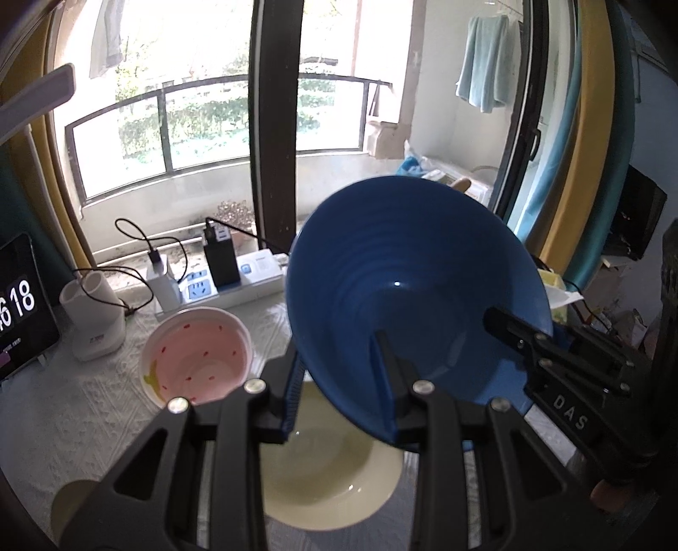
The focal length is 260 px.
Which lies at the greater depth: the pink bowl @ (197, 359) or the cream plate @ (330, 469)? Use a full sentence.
Depth comparison of the pink bowl @ (197, 359) and the cream plate @ (330, 469): the farther is the pink bowl.
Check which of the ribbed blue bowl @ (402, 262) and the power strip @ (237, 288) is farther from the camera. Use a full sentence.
Of the ribbed blue bowl @ (402, 262) and the power strip @ (237, 288), the one farther from the camera is the power strip.
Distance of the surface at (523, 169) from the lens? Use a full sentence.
In camera coordinates, the surface at (523, 169) has a depth of 699 mm.
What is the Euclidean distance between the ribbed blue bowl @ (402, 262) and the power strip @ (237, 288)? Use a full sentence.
The estimated distance from the power strip @ (237, 288) to the ribbed blue bowl @ (402, 262) is 218 mm.
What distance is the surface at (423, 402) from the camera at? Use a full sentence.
The camera sees the surface at (423, 402) at a depth of 71 mm.
